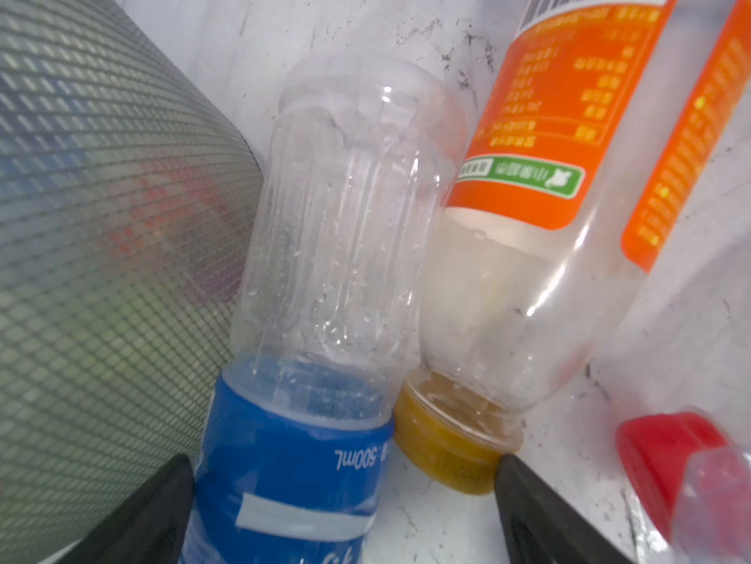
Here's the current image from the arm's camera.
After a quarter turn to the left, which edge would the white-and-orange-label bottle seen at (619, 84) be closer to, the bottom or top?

Top.

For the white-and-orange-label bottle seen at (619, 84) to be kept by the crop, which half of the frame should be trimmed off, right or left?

Left.

